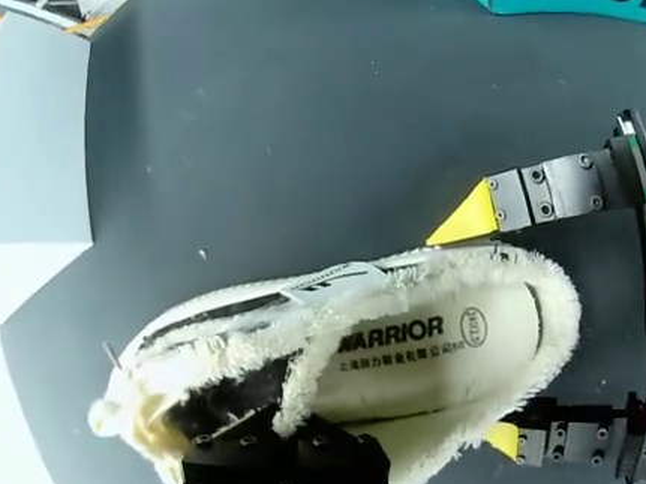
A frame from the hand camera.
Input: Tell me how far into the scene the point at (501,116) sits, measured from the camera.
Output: Around 5.8 inches.
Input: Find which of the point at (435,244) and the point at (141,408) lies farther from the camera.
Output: The point at (435,244) is the more distant one.
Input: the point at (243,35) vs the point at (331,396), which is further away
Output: The point at (243,35) is the more distant one.
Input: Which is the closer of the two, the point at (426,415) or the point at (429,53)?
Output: That would be the point at (426,415).
